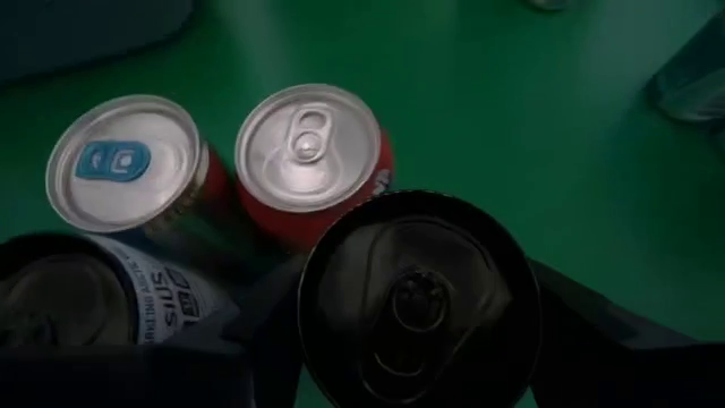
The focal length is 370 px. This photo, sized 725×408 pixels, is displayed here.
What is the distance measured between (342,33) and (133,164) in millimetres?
247

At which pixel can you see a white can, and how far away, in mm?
(68, 302), 87 mm

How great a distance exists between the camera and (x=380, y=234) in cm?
9.0

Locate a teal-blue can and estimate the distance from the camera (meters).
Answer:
(125,164), 0.125 meters

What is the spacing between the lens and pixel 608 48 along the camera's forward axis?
305mm

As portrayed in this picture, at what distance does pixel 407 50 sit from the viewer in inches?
12.30

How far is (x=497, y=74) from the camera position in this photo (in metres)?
0.300

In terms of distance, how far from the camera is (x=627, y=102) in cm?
28.5

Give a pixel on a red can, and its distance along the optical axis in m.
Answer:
[312,153], 0.138 m

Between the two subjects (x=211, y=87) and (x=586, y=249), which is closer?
(x=586, y=249)

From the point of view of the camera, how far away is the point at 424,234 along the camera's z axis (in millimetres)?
90

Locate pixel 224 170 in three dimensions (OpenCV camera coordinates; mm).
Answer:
(-56, -15, 147)

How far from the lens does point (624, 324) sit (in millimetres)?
65

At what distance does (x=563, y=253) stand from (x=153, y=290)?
23.8 centimetres

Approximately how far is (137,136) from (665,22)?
0.404 metres

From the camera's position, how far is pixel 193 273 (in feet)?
0.421

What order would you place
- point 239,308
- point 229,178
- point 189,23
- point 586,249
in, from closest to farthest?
point 239,308
point 229,178
point 586,249
point 189,23

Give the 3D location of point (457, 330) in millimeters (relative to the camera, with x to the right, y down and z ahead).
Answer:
(20, 27, 82)

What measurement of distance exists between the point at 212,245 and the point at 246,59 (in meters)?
0.222

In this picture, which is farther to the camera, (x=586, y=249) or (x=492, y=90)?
(x=492, y=90)
